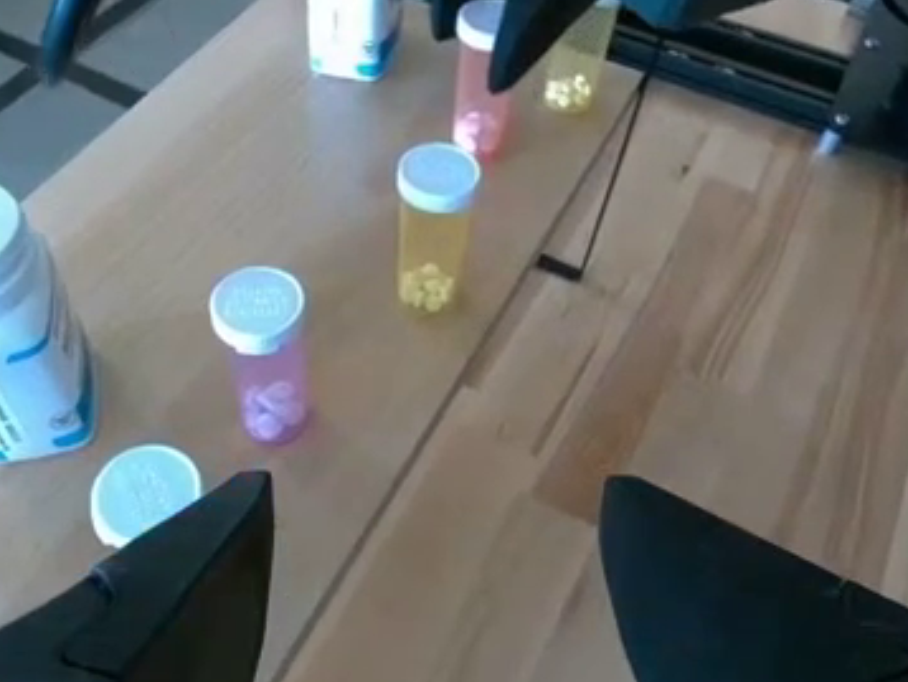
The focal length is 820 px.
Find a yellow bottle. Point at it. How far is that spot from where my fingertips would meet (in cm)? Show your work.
Where the fingertips would meet: pixel (454, 515), depth ≈ 11.0 cm
Yellow bottle: pixel (437, 171), depth ≈ 26.6 cm
Forward = object depth - fingertip depth = 26.6 - 11.0 = 15.6 cm
Right of the fingertips ≈ 0.9 cm
Down from the fingertips ≈ -8.4 cm
Straight-line distance = √(forward² + right² + down²) = √(15.6² + 0.9² + (-8.4)²) = 17.7 cm
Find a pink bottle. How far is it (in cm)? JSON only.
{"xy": [257, 300], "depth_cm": 23.4}
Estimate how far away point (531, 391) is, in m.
0.466
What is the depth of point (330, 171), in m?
0.351
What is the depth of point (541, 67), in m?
0.392
